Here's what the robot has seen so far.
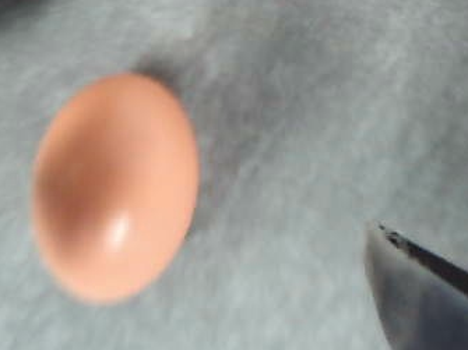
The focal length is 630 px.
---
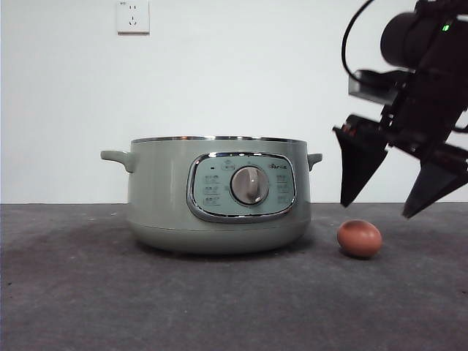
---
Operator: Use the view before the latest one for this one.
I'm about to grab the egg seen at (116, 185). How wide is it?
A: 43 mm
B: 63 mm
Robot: A
